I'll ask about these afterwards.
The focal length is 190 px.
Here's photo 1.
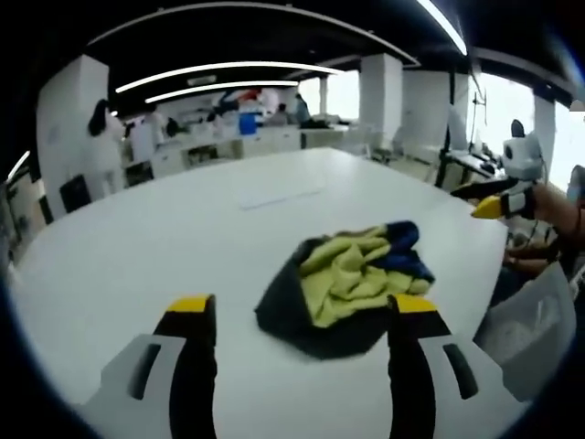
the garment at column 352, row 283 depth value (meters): 0.27
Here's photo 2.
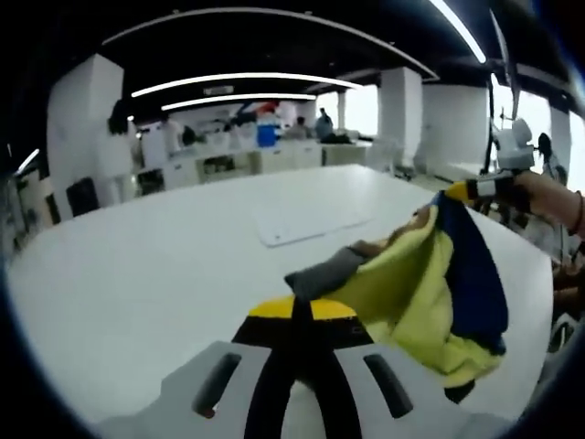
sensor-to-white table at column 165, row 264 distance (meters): 0.32
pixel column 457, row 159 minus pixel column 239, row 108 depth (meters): -2.34
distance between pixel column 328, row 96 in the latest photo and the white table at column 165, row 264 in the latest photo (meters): 6.89
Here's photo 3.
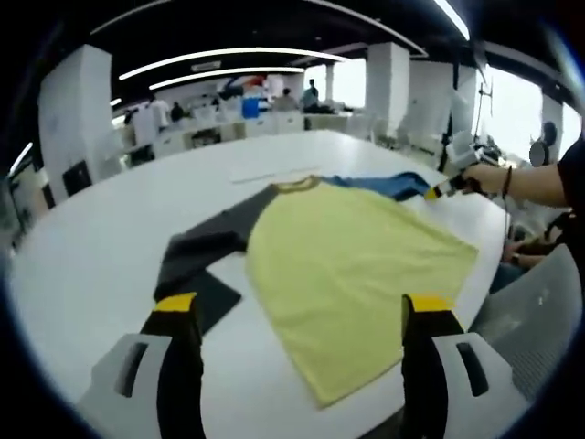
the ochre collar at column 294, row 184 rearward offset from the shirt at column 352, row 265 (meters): 0.21
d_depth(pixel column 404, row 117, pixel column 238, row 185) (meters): 3.20
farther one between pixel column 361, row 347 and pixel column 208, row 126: pixel column 208, row 126
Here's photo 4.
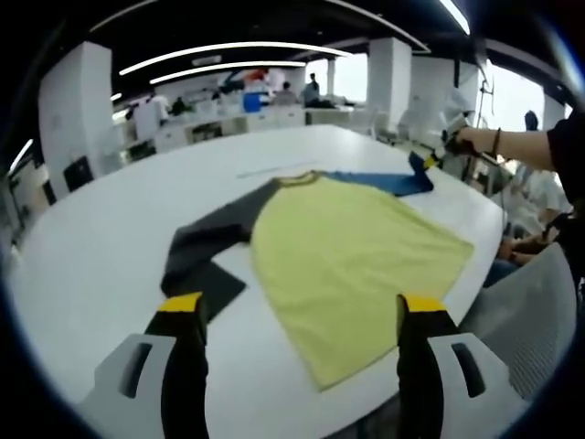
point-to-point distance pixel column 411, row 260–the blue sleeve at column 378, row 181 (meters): 0.28
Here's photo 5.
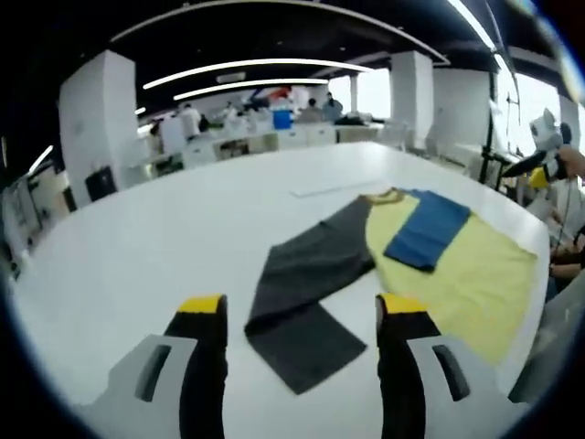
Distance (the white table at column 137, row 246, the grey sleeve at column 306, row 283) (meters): 0.38
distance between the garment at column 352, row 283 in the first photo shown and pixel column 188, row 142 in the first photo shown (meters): 2.58
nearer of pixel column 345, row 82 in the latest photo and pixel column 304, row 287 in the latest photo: pixel column 304, row 287 in the latest photo
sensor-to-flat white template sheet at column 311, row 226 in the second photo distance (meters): 0.46
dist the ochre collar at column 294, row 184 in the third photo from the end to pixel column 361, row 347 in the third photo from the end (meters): 0.39
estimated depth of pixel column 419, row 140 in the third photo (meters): 3.79
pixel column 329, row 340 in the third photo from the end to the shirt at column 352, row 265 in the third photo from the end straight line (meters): 0.12
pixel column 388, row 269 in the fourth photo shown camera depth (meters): 0.26
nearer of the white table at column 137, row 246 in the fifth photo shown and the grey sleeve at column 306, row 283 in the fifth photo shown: grey sleeve
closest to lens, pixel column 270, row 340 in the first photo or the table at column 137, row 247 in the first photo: pixel column 270, row 340 in the first photo
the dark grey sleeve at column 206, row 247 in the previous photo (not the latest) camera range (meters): 0.29
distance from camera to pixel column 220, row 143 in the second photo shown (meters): 1.95
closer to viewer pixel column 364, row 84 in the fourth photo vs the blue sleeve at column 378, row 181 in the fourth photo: blue sleeve at column 378, row 181 in the fourth photo
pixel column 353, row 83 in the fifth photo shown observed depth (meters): 4.99
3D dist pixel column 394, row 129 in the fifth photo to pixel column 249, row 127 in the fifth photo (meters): 1.94
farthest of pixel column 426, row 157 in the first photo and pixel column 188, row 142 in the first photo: pixel column 426, row 157 in the first photo
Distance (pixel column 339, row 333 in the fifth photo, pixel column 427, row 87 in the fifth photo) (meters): 4.94
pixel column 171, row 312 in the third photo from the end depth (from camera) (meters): 0.07
